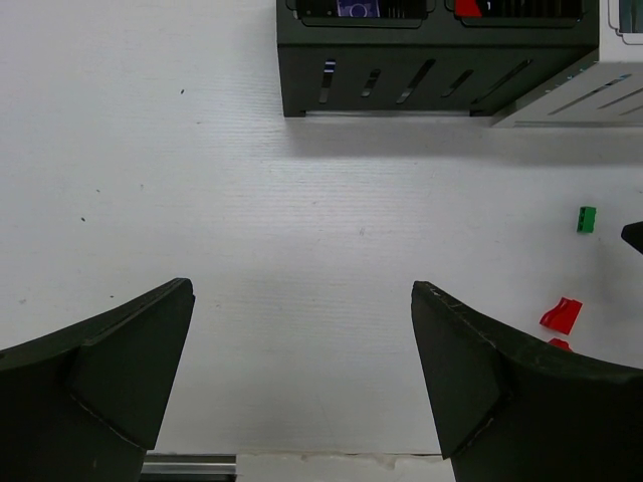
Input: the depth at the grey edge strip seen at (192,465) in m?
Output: Approximately 0.349m.
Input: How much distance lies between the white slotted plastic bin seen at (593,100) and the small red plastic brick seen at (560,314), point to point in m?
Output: Approximately 0.181m.
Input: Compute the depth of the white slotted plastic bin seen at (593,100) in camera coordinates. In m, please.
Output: Approximately 0.298m.
